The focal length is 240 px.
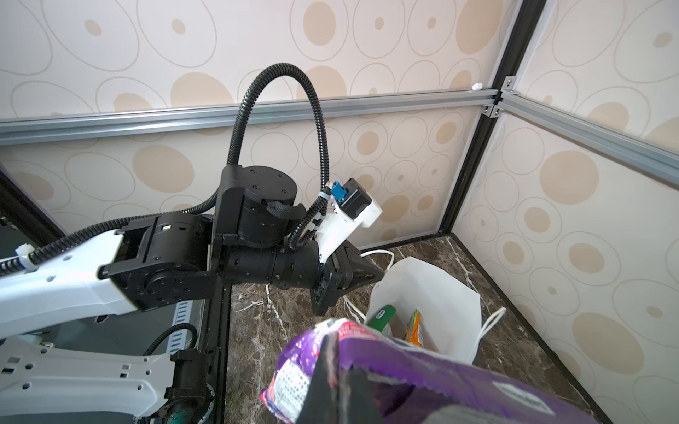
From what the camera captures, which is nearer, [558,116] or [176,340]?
[558,116]

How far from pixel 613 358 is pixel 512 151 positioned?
0.44 meters

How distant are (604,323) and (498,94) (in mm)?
503

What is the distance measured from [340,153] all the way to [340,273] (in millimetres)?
375

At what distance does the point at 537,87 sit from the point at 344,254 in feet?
1.86

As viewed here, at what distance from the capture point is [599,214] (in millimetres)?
451

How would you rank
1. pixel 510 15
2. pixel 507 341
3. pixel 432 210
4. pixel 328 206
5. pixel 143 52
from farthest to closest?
pixel 432 210, pixel 507 341, pixel 510 15, pixel 143 52, pixel 328 206

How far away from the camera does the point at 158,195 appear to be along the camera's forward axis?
0.52 m

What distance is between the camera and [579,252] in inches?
19.40

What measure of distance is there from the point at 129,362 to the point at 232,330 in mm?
248

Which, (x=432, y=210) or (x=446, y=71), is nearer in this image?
(x=446, y=71)

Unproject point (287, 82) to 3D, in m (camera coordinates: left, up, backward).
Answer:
(0.100, 0.229, -0.456)

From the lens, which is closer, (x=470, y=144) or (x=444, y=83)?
(x=444, y=83)

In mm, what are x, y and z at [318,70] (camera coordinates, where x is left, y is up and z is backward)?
(41, 254, -460)

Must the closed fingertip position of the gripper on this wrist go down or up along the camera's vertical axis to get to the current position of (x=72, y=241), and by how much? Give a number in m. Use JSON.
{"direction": "up", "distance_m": 0.024}

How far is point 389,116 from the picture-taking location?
1.842 feet

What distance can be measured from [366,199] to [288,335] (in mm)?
447

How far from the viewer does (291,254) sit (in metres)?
0.27

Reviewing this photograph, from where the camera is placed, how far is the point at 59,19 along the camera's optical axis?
0.33 meters

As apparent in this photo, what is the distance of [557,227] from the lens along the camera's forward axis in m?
0.52

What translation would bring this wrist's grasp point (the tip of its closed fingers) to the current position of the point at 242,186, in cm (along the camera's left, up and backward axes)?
(8.5, 7.0, -11.5)

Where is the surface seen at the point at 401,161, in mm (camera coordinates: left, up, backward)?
(-171, 124, -649)

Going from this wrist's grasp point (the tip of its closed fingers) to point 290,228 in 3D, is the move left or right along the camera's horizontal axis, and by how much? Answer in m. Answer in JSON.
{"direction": "left", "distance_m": 0.051}

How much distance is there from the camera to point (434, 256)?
0.74m

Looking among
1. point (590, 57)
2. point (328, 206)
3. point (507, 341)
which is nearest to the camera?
point (328, 206)

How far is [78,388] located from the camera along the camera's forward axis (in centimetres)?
29.1

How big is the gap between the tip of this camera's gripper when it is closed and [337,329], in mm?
9
